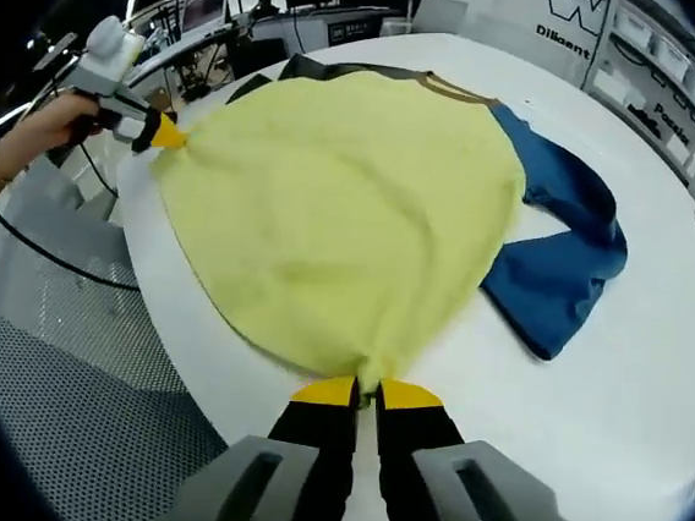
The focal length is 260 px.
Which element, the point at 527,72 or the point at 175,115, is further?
the point at 527,72

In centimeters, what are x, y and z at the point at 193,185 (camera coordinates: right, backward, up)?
(-15.2, -21.4, 7.3)

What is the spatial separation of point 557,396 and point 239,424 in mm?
198

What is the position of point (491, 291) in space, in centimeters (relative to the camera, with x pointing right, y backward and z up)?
(9.1, -14.6, -2.0)

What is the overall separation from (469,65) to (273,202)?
55.2cm

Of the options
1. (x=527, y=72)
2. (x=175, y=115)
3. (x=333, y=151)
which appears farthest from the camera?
(x=527, y=72)

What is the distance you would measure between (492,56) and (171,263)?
0.894m

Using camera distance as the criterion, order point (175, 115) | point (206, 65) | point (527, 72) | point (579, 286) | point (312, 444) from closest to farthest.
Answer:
point (312, 444) → point (579, 286) → point (175, 115) → point (527, 72) → point (206, 65)

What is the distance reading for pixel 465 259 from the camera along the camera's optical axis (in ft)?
0.516

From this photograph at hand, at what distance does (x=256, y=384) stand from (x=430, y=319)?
0.354ft

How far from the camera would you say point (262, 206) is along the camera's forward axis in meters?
0.184

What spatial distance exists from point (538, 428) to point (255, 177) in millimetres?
279

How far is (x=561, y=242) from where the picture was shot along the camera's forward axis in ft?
0.514

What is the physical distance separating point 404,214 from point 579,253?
15.4 centimetres

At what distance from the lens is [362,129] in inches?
9.05

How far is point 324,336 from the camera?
0.133 metres

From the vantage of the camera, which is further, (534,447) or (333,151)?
(333,151)

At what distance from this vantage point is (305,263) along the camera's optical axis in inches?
6.08

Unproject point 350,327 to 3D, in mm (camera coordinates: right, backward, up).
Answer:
(1, -134, -35)

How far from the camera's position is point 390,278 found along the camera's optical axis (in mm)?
149

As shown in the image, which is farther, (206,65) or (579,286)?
(206,65)

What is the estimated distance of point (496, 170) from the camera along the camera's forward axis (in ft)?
0.652

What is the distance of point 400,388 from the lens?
0.307ft
